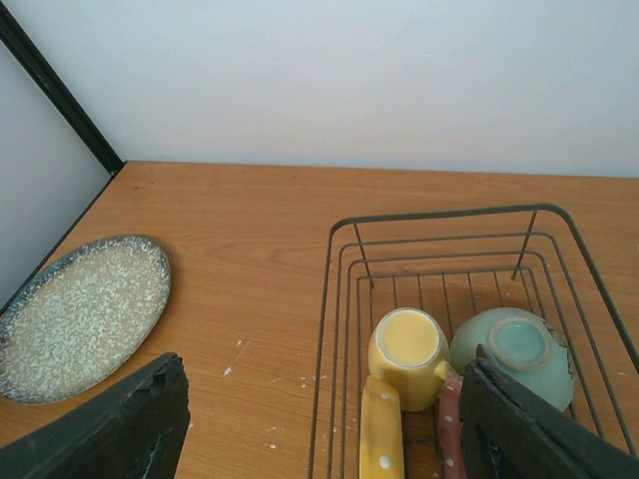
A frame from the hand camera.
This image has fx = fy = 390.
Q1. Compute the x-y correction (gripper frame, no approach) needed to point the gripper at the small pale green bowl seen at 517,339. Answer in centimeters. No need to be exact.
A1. right: 18 cm, down: 18 cm

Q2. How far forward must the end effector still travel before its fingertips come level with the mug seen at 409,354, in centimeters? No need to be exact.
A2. roughly 18 cm

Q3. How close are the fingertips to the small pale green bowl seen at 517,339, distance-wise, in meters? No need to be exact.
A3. roughly 0.33 m

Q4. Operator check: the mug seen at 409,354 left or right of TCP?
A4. right

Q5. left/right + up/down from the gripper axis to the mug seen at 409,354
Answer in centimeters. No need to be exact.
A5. right: 7 cm, down: 17 cm

